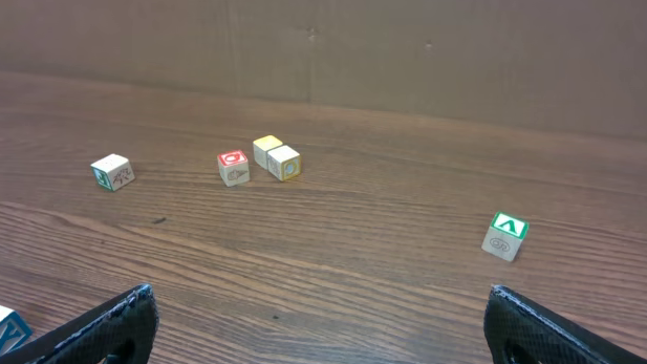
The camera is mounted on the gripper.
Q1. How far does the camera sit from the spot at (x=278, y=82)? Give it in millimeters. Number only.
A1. 621

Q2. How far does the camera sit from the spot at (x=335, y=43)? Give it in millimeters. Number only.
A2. 560

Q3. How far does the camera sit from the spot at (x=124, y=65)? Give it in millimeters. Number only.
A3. 689

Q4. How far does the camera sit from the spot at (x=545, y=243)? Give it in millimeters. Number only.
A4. 343

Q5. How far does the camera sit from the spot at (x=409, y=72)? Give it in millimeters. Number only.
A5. 556

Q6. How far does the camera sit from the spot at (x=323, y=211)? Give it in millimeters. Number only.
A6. 378

